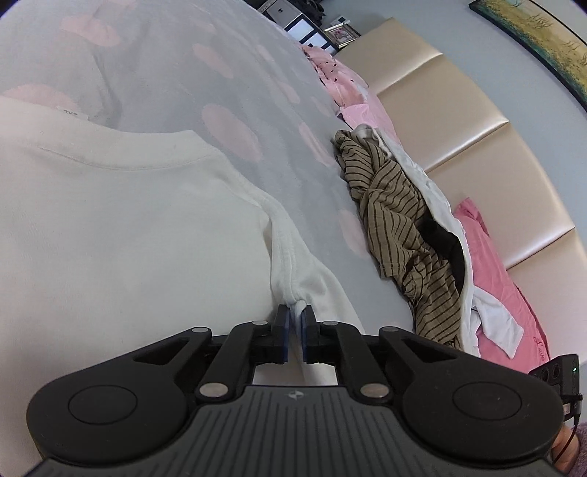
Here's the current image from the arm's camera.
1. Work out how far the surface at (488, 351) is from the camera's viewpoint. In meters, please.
0.506 m.
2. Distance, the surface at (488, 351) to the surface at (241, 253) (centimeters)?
65.5 cm.
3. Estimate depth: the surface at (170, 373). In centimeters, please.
6.1 cm.
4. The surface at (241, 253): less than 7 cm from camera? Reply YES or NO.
NO.
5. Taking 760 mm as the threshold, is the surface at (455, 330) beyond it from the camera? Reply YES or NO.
NO.
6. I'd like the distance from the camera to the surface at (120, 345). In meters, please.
0.085 m.
